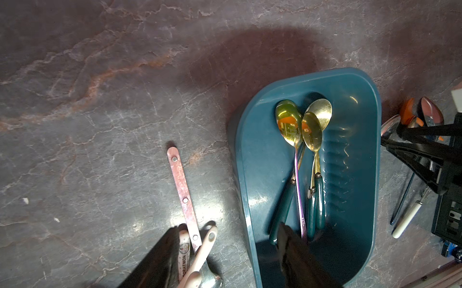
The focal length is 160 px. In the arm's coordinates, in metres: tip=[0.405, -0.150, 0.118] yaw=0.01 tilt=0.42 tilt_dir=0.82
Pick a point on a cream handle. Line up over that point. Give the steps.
Cream handle: at (210, 237)
Spot straight below the gripper: (203, 173)
Offset right in the picture ≈ 0.006 m
Offset up in the picture ≈ -0.076 m
Picture right, in the arm's axes = (cos(yaw), sin(yaw)) = (cos(0.01), sin(0.01)) = (1.000, 0.010)
Picture up, in the arm's axes = (-sin(yaw), cos(yaw)) = (-0.010, 1.000)
Move = offset right × picture right + offset up × picture up = 0.006 × (1.000, 0.010) + (-0.076) × (-0.010, 1.000) = (0.007, -0.076) m
Goal = tip + move = (0.405, -0.150) + (0.007, -0.076) = (0.412, -0.226) m
Distance to move = √(0.007² + (-0.076)²) = 0.076 m
Lined up to begin with (within 0.02 m)? 0.076 ≥ 0.02, so no
